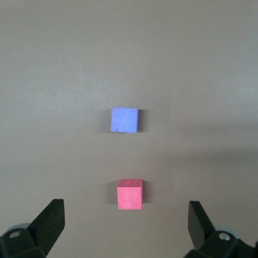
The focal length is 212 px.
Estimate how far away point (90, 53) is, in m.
0.55
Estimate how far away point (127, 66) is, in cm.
55.3
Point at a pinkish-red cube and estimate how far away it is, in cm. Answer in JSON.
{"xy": [129, 194], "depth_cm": 52.8}
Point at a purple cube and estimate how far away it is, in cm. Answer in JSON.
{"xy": [125, 119], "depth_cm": 50.8}
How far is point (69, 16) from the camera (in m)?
0.55
